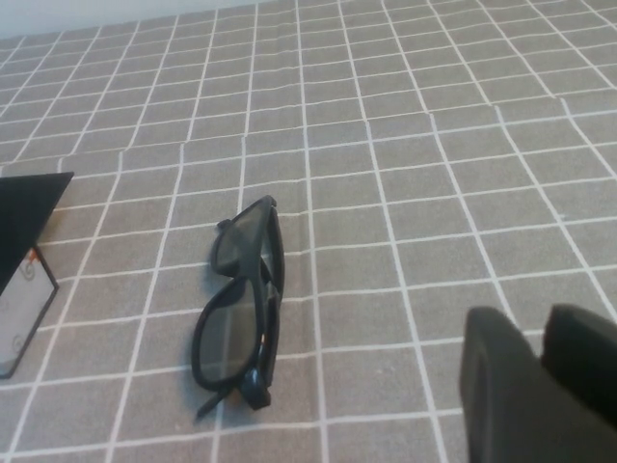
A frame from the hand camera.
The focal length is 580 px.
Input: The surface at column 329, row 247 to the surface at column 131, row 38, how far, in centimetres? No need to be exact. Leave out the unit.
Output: 45
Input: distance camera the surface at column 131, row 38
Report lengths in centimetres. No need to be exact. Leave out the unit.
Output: 68
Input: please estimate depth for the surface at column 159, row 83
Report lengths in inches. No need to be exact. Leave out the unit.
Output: 22
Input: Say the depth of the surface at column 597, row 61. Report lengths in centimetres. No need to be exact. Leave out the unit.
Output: 50
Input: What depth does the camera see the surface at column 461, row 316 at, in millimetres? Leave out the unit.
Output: 304
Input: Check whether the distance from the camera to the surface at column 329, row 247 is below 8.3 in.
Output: No.
